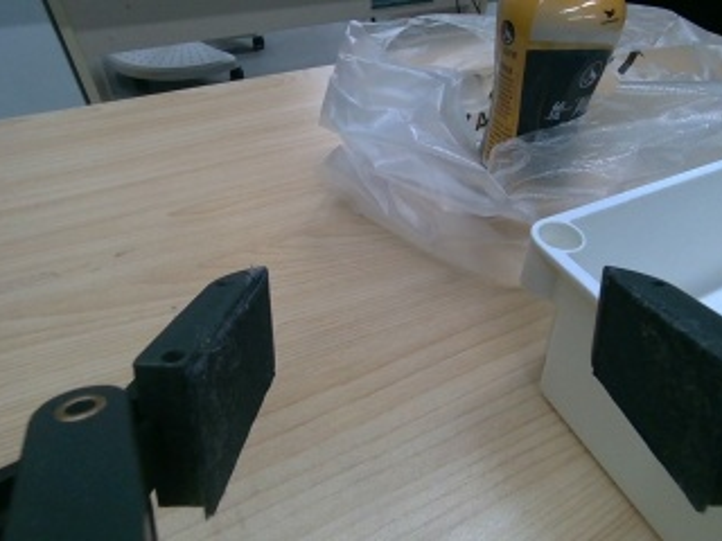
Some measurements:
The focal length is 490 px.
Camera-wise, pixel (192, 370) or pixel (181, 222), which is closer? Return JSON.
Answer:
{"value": "pixel (192, 370)"}
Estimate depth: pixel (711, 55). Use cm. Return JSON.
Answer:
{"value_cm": 32.4}
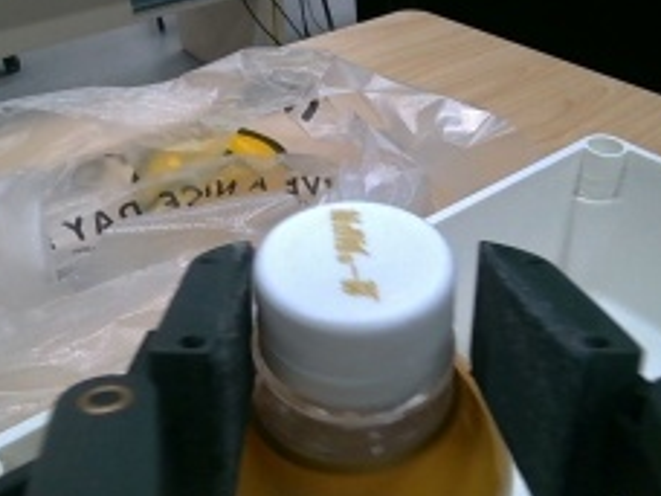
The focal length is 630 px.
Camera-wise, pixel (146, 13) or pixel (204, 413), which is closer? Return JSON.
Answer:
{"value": "pixel (204, 413)"}
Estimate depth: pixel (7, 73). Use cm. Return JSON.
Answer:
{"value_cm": 200.4}
